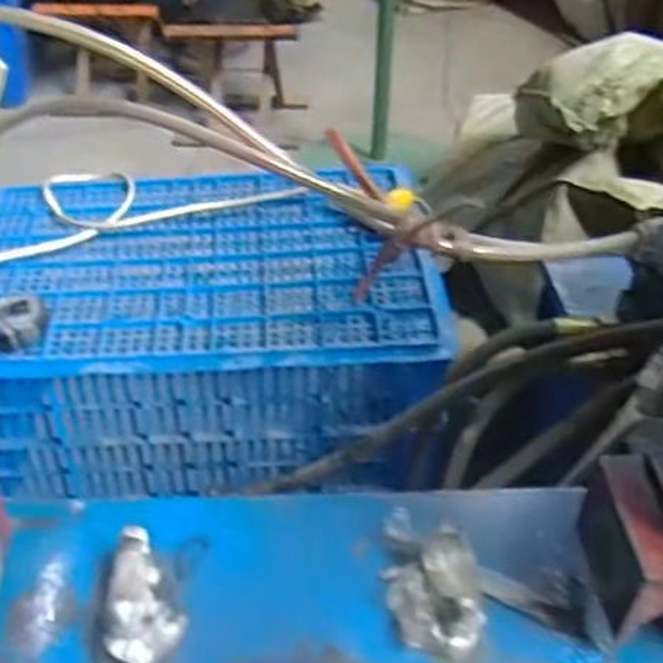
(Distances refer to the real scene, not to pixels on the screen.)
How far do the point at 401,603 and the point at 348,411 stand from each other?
0.458m

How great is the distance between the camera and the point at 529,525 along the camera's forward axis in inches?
24.84

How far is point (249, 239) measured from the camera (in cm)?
112.2

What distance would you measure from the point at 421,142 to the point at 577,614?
1.475 metres

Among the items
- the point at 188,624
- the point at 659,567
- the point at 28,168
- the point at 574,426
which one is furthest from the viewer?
the point at 28,168

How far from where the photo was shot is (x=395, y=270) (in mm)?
1089

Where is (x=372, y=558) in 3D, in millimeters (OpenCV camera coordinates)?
(29, 163, 606)

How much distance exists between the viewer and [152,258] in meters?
1.095

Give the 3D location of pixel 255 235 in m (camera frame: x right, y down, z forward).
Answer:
(-0.103, -0.129, 1.132)

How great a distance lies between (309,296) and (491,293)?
36.9 centimetres

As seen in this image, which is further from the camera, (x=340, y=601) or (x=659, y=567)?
(x=340, y=601)

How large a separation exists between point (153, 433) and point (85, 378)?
0.390 ft

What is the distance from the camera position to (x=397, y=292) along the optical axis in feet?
3.454

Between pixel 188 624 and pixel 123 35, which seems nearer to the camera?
pixel 188 624

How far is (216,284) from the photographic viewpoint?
1055 millimetres

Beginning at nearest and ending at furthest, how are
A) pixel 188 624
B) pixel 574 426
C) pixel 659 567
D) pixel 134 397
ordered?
pixel 659 567 < pixel 188 624 < pixel 574 426 < pixel 134 397

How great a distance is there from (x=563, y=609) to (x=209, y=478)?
1.860ft

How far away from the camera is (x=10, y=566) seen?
1.897 feet

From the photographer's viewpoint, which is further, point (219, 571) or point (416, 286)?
point (416, 286)

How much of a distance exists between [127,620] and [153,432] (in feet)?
1.614

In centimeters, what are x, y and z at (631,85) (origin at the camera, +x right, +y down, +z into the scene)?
(36.8, -30.4, 109.1)

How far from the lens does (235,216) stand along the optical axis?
1.169m

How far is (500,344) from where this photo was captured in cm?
86.9
